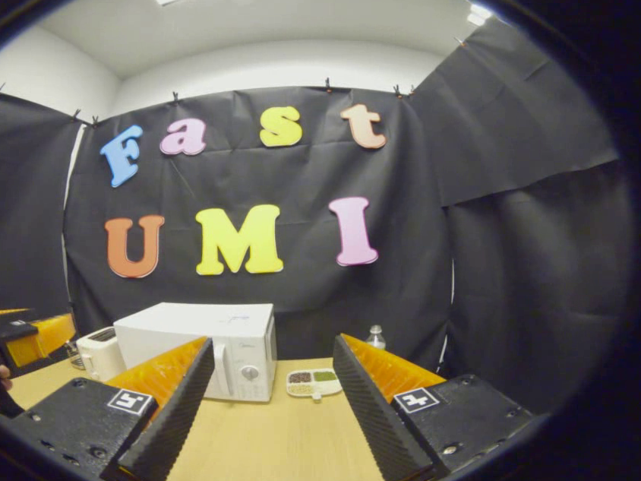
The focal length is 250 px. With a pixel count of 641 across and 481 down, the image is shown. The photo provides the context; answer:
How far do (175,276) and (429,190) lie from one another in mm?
1140

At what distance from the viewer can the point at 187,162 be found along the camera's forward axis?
0.876 m

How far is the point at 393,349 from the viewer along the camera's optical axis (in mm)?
915

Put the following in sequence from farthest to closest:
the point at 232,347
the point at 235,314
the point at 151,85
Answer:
1. the point at 151,85
2. the point at 235,314
3. the point at 232,347

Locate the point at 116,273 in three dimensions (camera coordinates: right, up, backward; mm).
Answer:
(-830, -160, -739)

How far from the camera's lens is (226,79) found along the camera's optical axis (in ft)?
4.265

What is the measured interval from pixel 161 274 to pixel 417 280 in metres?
1.044

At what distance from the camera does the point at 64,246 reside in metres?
0.625

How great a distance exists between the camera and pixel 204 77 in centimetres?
129.4

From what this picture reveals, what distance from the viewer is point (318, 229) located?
3.026 feet

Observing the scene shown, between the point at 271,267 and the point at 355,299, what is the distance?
34.9 cm

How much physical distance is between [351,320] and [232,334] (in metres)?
0.542

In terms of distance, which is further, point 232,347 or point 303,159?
point 303,159

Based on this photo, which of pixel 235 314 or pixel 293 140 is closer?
pixel 235 314

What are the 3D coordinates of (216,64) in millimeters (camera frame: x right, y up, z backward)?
(-696, 1609, -1322)

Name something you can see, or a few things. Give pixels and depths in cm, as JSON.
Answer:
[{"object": "microwave oven", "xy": [248, 357], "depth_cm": 47.5}, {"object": "white divided food tray", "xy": [314, 382], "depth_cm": 60.4}]

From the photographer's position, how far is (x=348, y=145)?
0.973m

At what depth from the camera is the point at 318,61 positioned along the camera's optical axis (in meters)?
1.402
